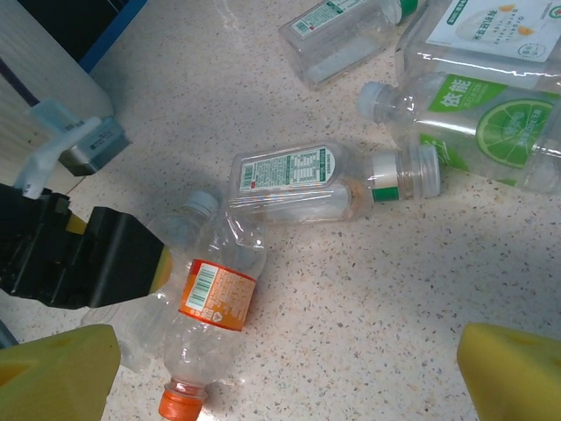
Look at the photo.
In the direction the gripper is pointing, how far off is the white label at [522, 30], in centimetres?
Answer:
22.2
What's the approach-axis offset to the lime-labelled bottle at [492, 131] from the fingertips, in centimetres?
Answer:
16.0
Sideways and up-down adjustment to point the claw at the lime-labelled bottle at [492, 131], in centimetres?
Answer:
right by 13.8; up by 2.2
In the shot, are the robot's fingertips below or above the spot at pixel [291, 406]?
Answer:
above
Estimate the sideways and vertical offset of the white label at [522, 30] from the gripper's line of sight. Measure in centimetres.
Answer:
right by 17.8; up by 8.3
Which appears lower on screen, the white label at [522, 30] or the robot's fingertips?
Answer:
the robot's fingertips
